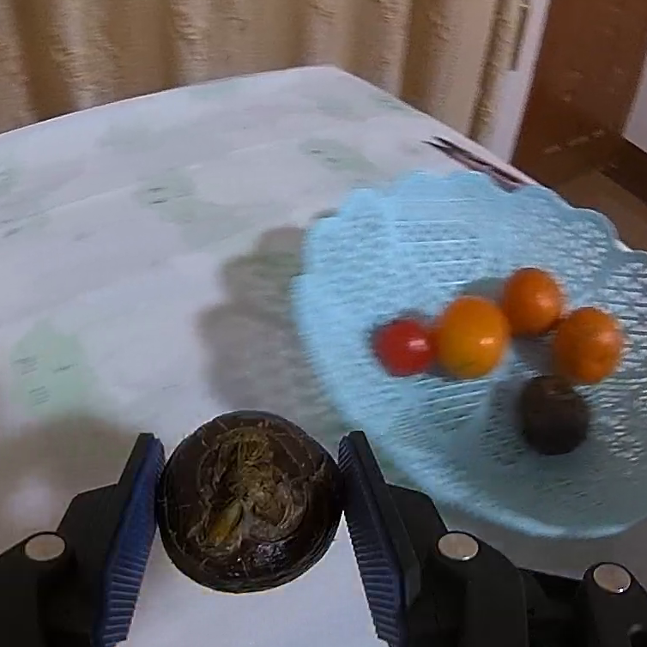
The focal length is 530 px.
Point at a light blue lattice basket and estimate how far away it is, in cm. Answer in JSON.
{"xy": [407, 246], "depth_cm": 28.3}
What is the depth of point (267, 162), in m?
0.39
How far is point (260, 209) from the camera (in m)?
0.35
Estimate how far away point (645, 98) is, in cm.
172.4
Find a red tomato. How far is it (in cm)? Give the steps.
Position in the image: (402, 343)
Opposite edges: (397, 319), (411, 374)
Size in pixels = √((411 - 397)² + (374 - 319)²) = 57 px
Actual size ≈ 2.7 cm
Distance from the camera = focal length · actual size / size in pixels = 530 · 2.7 / 57 = 25.1 cm
